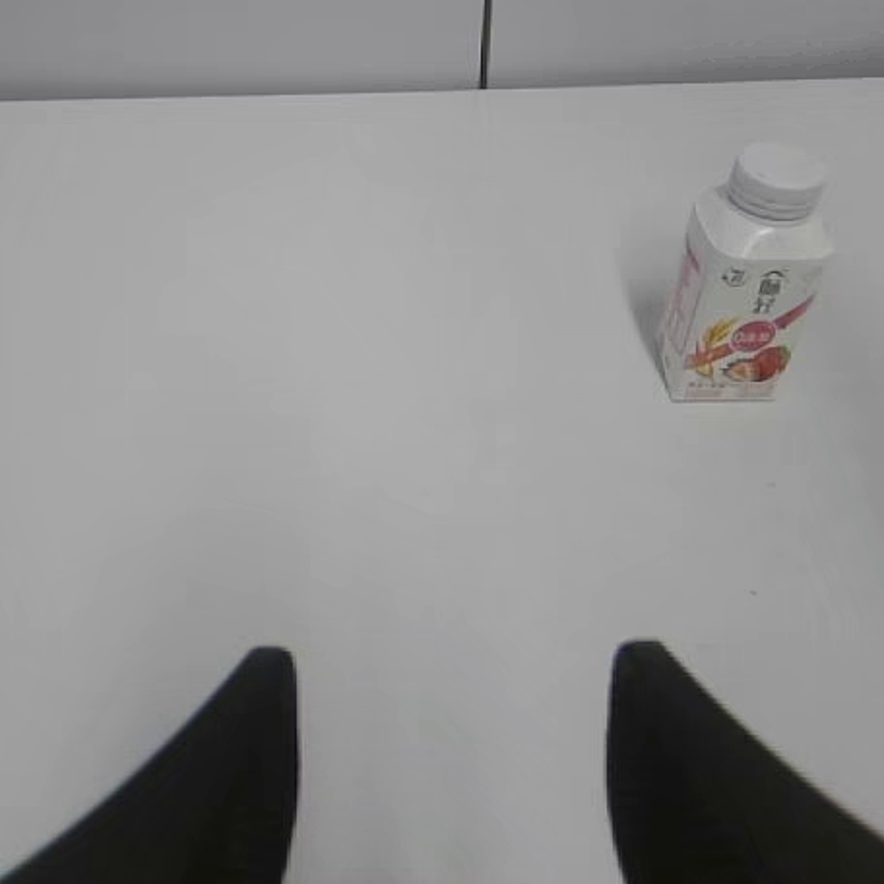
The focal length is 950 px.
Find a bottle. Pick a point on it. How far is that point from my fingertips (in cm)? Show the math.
Where the fingertips would meet: pixel (456, 715), depth: about 12.0 cm
Bottle: pixel (743, 291), depth: about 42.6 cm
Ahead = object depth - fingertip depth = 42.6 - 12.0 = 30.6 cm
Right of the fingertips: about 13.5 cm
Down from the fingertips: about -9.9 cm
Distance = sqrt(ahead^2 + right^2 + down^2) = sqrt(30.6^2 + 13.5^2 + (-9.9)^2) = 34.9 cm
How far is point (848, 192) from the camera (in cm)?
60.7
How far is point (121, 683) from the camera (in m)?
0.383
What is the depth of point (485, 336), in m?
0.522
